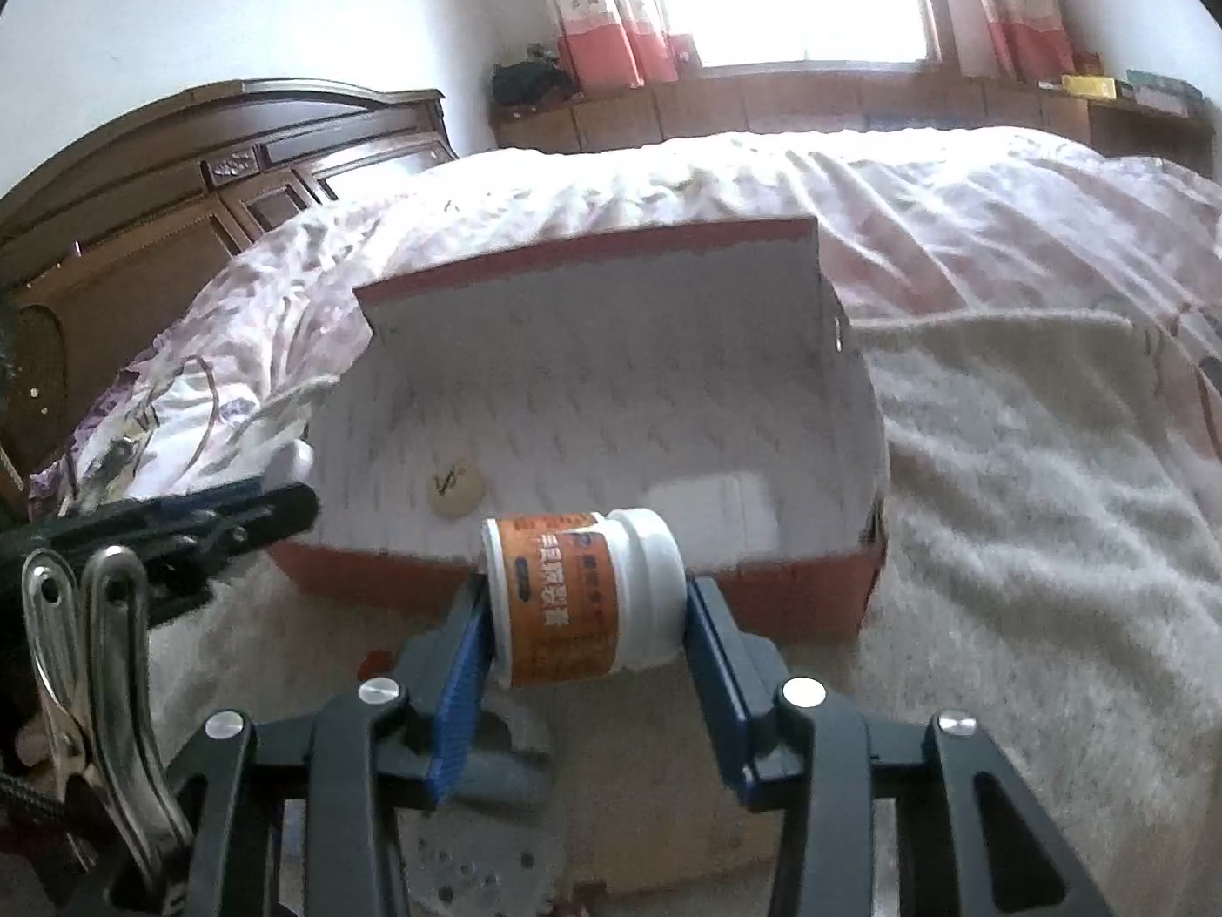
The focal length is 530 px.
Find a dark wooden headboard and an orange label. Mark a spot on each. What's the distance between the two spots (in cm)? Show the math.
Dark wooden headboard: at (173, 192), depth ≈ 82.4 cm
Orange label: at (560, 582), depth ≈ 10.6 cm
Gap across the image ≈ 110.5 cm
Depth gap = 82.4 − 10.6 = 71.8 cm
Distance = √(gap across the image² + depth gap²) = √(110.5² + 71.8²) = 131.8 cm
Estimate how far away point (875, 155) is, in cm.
47.0
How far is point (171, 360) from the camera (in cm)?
53.9
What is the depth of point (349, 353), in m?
0.464
